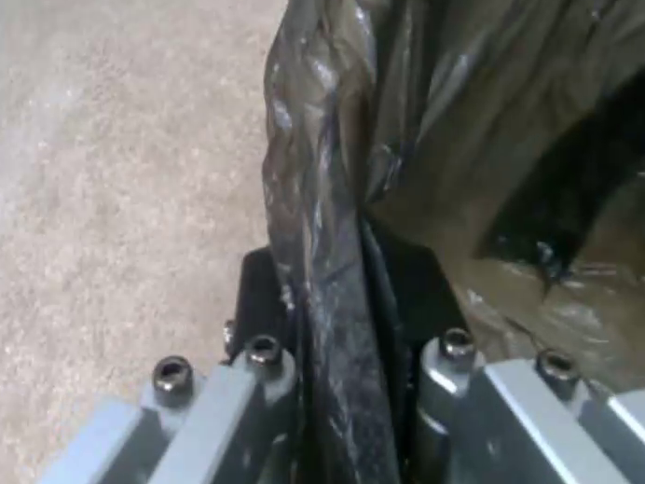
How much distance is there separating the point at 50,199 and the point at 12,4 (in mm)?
192

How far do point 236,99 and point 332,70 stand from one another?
0.874 feet

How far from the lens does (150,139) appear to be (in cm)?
36.9

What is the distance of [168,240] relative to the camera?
339 mm

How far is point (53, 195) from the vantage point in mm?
343

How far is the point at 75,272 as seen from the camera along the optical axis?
320 millimetres

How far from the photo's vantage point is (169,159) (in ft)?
1.195

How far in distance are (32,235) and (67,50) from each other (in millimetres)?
146

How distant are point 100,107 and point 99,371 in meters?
0.177

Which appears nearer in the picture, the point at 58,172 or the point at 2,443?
the point at 2,443

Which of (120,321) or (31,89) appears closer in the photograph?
(120,321)

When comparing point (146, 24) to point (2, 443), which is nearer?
point (2, 443)

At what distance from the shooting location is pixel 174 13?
42.0cm

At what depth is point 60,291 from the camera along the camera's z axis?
314mm

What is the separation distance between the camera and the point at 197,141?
0.372 meters

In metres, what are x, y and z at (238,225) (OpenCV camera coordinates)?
(-0.065, -0.009, 0.349)

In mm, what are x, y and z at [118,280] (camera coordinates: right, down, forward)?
(-149, 21, 323)
